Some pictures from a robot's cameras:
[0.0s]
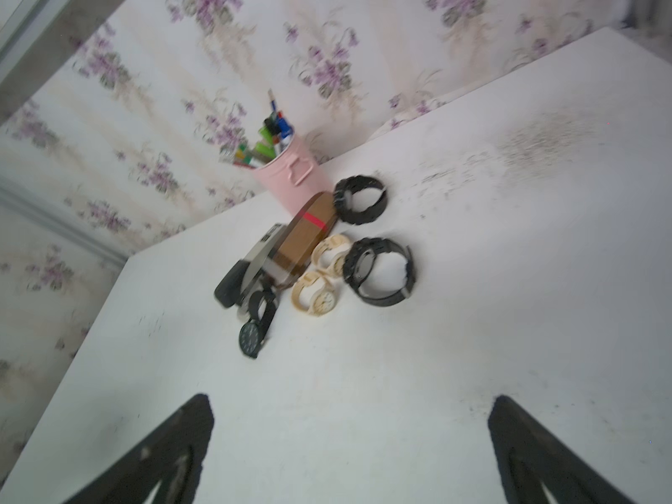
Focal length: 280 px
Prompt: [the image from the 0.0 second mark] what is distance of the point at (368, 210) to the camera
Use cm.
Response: About 38.4 centimetres.

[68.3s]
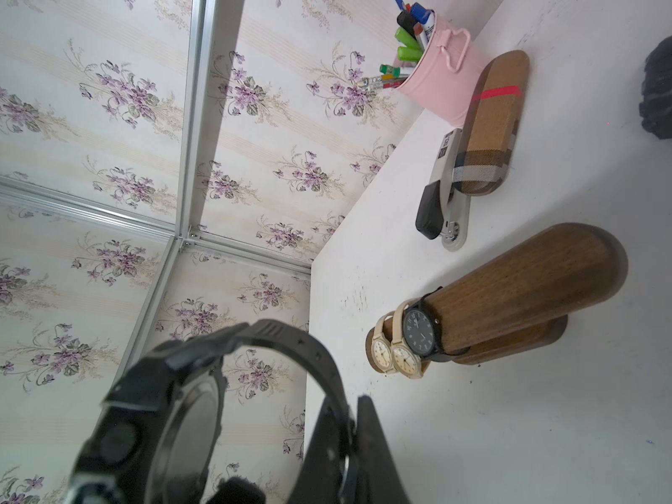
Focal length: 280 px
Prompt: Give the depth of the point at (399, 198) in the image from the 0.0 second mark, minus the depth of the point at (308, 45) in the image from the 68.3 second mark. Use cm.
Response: -8.4 centimetres.

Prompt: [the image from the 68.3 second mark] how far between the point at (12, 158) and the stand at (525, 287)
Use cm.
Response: About 99.1 centimetres.

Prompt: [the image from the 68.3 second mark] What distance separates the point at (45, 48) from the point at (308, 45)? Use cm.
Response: About 45.1 centimetres.

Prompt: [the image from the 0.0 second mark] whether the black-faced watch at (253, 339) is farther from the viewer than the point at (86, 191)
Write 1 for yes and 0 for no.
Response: 0

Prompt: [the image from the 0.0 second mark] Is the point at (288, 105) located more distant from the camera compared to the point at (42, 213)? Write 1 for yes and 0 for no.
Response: 0

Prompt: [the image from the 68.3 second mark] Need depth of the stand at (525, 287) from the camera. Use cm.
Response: About 18.9 centimetres.

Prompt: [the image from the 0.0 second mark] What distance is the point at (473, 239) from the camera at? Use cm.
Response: About 31.1 centimetres.

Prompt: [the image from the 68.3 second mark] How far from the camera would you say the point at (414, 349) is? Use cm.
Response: About 26.6 centimetres.

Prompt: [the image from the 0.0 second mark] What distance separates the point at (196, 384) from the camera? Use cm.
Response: About 41.5 centimetres.

